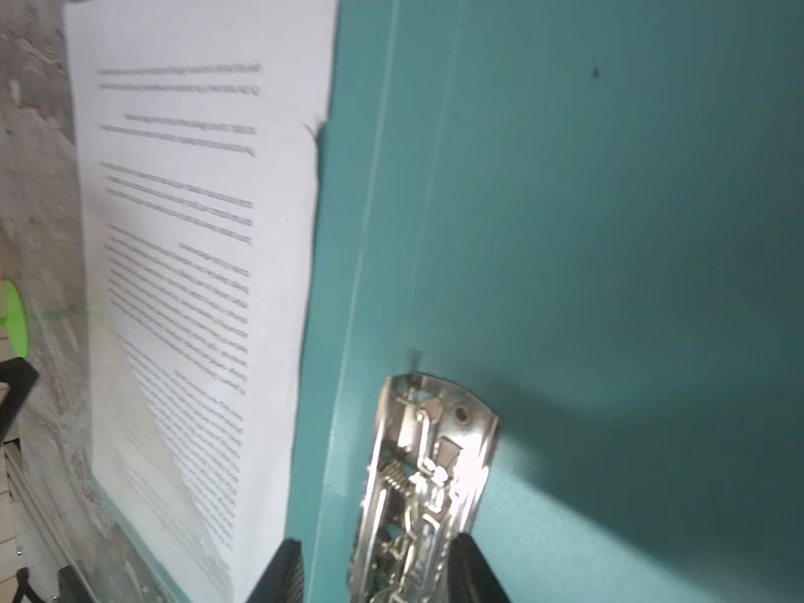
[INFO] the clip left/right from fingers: Right by 2 centimetres.
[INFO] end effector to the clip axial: 3 centimetres.
